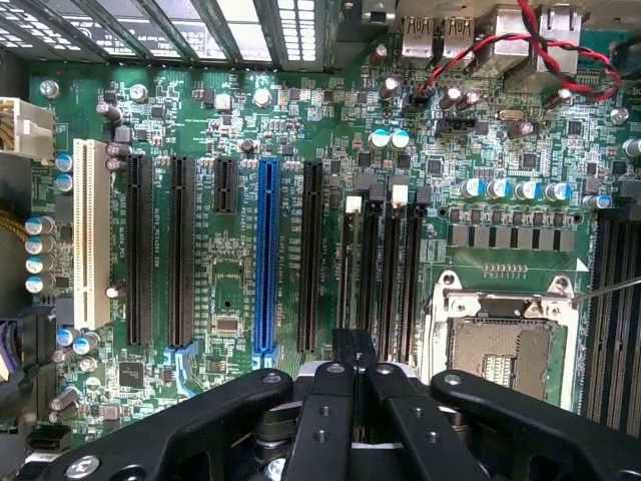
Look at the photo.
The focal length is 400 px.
Q1. How far would I have to move to get from the bare processor socket at (496, 346) to point (194, 131) in a straight line, in inches? Reply in plain English.
A1. Somewhere around 7.1 in.

Q2. The bare processor socket at (496, 346) is how far from the camera, in inches? Reply in plain English.
A2. 7.6 in from the camera.

Q3. How much distance separates the camera from point (224, 174), in inches? Reply in plain English.
A3. That's 7.1 in.

Q4. How far would I have to move to get from point (224, 174) to point (338, 204) in a straight line, in inches? Reply in plain English.
A4. The distance is about 2.1 in.

